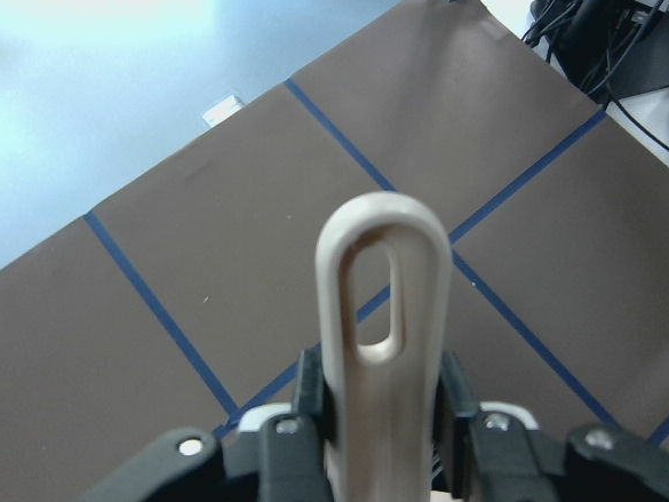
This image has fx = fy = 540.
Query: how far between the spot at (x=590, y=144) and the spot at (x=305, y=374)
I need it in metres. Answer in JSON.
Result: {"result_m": 0.49}
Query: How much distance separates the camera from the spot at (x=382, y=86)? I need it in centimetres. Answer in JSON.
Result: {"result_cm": 56}
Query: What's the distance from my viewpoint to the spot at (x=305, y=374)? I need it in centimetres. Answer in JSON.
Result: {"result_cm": 14}
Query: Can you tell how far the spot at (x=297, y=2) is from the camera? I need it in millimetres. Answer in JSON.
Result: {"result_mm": 1548}
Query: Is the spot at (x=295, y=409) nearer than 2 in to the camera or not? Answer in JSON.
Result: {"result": false}
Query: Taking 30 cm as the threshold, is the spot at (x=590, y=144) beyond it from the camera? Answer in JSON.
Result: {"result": true}
